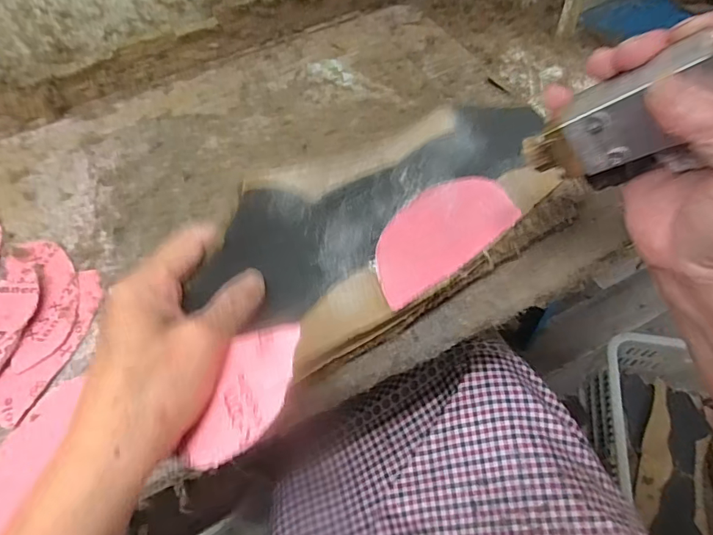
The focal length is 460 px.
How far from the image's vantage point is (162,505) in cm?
63.9

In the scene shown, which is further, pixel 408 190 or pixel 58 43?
pixel 58 43

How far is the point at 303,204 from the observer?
0.936 ft

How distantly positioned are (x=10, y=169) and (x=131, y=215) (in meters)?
0.178

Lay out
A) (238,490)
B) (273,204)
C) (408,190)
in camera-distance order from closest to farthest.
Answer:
1. (273,204)
2. (408,190)
3. (238,490)

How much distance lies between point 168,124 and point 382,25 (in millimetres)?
298

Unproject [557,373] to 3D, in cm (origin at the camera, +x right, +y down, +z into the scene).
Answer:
(47.4, 25.0, 107.6)

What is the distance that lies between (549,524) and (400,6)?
0.620 meters

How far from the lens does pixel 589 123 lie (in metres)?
0.234

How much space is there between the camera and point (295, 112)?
50.2 cm

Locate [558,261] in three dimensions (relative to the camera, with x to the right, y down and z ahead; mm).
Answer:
(169, -5, 381)

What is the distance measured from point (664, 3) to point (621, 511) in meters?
0.811

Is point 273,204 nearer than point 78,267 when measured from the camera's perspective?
Yes

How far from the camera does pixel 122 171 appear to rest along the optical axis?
468 millimetres

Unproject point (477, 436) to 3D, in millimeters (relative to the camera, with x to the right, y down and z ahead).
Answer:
(126, 178, 479)

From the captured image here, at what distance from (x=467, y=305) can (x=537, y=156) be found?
136 mm

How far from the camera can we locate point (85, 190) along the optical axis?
0.460 metres

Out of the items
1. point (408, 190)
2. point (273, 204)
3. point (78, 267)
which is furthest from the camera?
point (78, 267)

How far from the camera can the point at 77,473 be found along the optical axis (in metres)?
0.193

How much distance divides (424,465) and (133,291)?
14.81 inches

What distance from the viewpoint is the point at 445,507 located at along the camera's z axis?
46.9cm

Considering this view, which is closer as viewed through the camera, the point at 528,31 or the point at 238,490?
the point at 528,31

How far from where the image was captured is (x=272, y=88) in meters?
0.527
